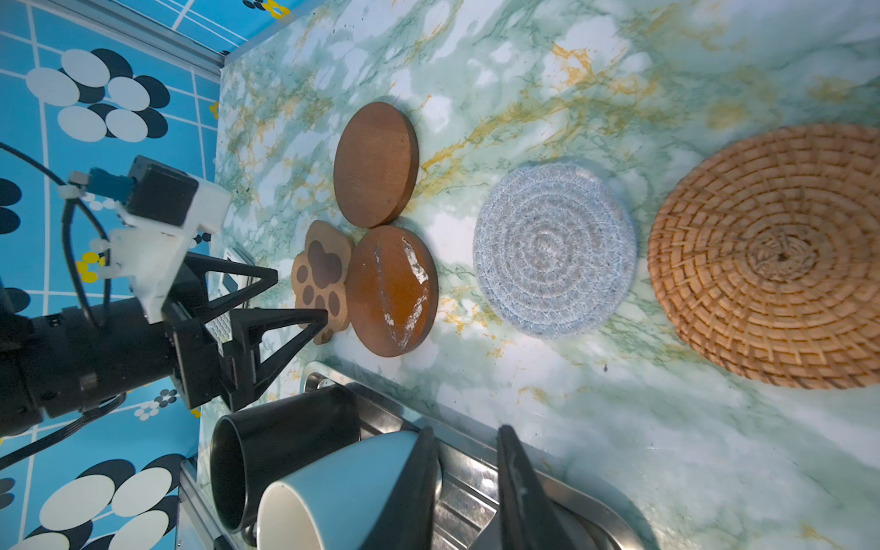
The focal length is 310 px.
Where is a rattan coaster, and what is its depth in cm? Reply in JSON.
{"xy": [765, 243], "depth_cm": 13.9}
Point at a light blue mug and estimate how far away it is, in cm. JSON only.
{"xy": [322, 507], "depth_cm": 16.6}
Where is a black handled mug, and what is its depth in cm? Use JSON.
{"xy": [267, 440], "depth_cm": 24.1}
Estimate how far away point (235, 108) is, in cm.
49.6
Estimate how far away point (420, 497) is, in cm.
6.8
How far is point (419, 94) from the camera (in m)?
0.267
